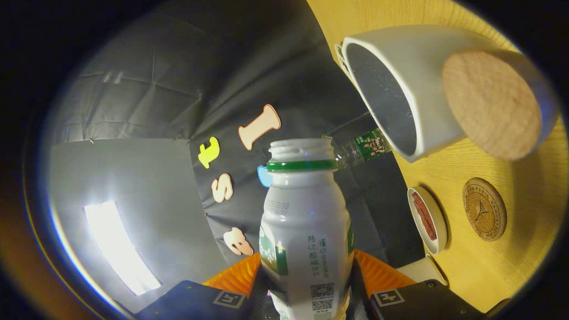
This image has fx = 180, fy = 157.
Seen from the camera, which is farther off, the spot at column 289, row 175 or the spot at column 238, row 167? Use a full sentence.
Comparing the spot at column 289, row 175 with the spot at column 238, row 167, the object at greater depth is the spot at column 238, row 167.

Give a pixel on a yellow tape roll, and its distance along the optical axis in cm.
I can't see the yellow tape roll here.

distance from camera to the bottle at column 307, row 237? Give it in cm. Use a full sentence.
The range from the camera to the bottle at column 307, row 237 is 8.0cm.

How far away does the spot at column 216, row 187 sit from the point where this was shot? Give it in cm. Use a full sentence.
The estimated depth of the spot at column 216, row 187 from the camera is 122.6cm.

